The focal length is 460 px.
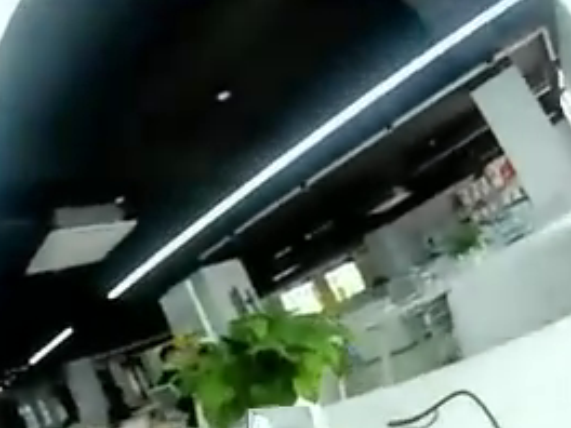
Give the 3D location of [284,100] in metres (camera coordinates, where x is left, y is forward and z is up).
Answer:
(0.005, 3.635, 0.918)

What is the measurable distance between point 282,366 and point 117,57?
232.0cm

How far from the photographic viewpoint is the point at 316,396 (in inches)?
31.02

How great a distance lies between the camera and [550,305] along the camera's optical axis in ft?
2.983

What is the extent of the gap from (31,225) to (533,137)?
17.499 feet

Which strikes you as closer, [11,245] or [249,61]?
[249,61]

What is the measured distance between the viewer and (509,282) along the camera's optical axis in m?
0.997

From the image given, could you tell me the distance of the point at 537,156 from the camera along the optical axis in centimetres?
468.3

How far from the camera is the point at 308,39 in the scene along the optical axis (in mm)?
3080

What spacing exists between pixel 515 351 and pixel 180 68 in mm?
2630

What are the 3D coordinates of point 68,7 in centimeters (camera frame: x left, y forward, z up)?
(111.6, 201.7, 108.5)

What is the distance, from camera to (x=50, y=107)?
2601 mm

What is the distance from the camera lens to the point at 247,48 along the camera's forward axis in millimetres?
2927

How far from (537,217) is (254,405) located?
484.2cm

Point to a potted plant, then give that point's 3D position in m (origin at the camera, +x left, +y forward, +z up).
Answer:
(258,346), at (0.048, 0.801, -0.239)

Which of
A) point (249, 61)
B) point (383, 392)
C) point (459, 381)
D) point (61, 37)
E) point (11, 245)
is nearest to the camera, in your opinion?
point (459, 381)

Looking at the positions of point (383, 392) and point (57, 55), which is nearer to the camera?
point (383, 392)

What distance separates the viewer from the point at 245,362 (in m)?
0.819
